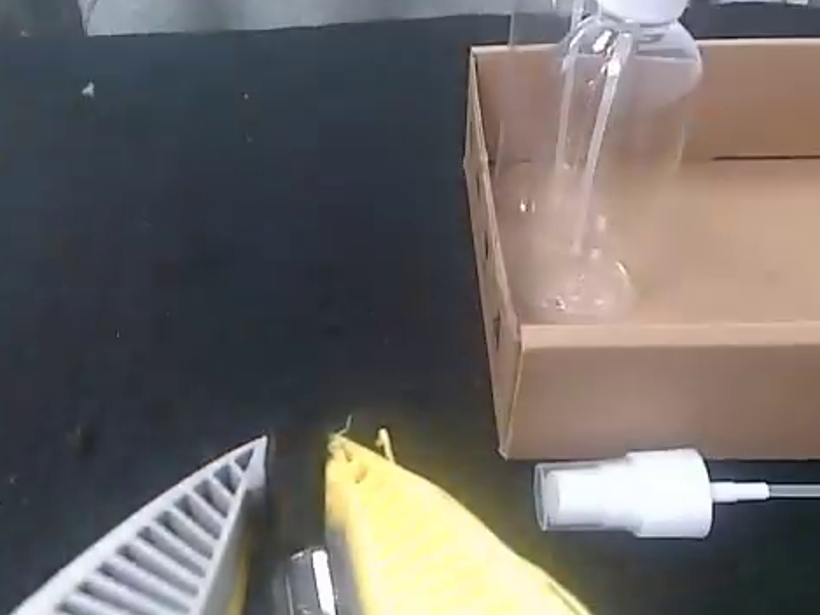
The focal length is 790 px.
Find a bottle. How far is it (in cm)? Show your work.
Pixel: (628, 62)
Opposite edges: (561, 92), (684, 127)
Apparent span = sqrt((684 - 561)**2 + (127 - 92)**2) = 128 px
Actual span ~ 3.7 cm
Distance = focal length * actual span / apparent span = 790 * 3.7 / 128 = 22.8 cm
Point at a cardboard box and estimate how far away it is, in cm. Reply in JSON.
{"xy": [784, 341], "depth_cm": 19.3}
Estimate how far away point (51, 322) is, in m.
0.294
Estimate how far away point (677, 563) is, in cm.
21.1
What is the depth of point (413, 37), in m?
0.446
